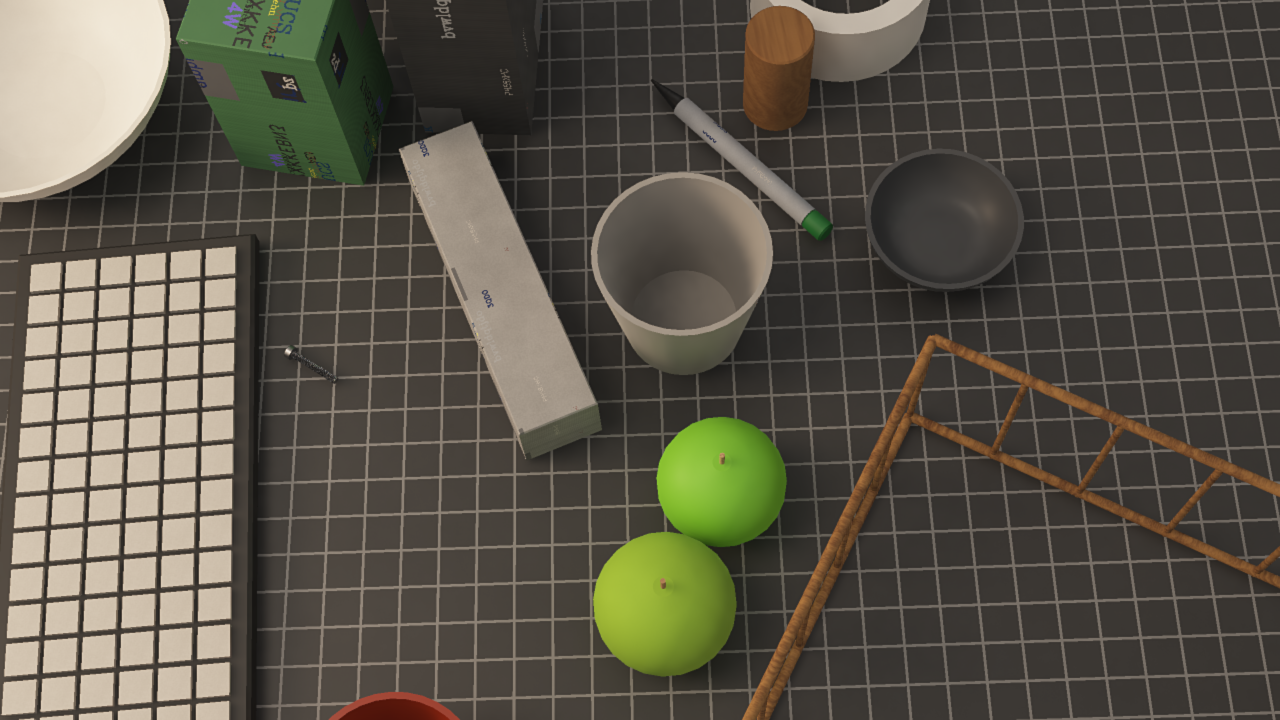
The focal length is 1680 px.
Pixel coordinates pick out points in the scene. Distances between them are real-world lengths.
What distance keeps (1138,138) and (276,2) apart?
472 mm

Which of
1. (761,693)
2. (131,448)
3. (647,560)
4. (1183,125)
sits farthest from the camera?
(1183,125)

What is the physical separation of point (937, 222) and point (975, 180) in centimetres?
3.0

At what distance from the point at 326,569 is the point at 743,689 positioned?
8.66 inches

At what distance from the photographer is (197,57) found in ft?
2.763

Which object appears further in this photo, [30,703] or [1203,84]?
[1203,84]

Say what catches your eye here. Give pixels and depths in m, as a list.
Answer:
- bolt [308, 363]: 0.893 m
- bowl [944, 219]: 0.914 m

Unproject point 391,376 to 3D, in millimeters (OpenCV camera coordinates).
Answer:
(-133, 9, 894)

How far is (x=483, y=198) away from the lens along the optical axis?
890 millimetres

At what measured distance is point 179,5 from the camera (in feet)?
3.253

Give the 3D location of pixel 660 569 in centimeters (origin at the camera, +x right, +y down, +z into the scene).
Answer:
(1.0, 9.8, 78.3)

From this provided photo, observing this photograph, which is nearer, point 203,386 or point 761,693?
point 761,693

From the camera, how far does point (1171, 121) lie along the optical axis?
937 mm

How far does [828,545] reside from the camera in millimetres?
741

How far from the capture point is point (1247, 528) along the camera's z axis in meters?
0.845

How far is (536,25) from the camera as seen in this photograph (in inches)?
37.56

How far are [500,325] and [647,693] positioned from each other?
200mm

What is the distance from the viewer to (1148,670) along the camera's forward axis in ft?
2.689
